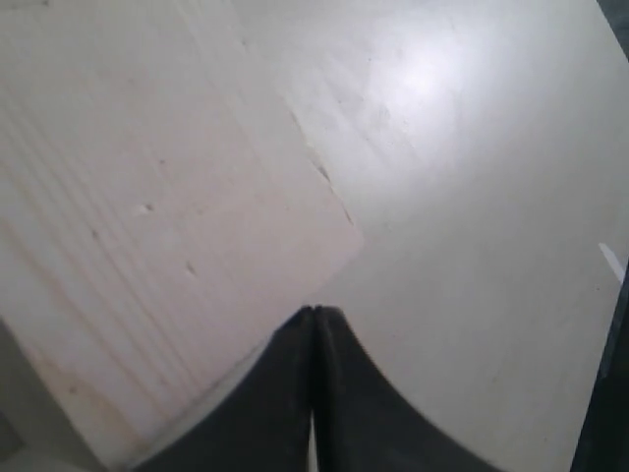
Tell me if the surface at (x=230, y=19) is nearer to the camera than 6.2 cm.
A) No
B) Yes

A

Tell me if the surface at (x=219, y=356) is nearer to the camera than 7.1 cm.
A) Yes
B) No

B

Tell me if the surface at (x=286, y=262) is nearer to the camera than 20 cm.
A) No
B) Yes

B

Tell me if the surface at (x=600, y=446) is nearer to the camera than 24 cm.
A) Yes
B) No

B

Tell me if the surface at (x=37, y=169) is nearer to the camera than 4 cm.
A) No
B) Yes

A

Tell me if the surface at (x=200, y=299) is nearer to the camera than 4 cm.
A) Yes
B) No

B

